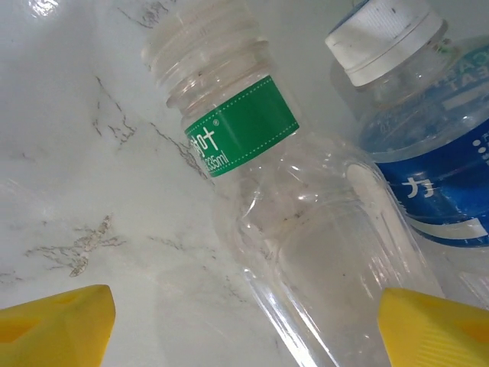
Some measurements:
* **closest to claw, the green label at <255, 120> or the bottle at <313, 227>:** bottle
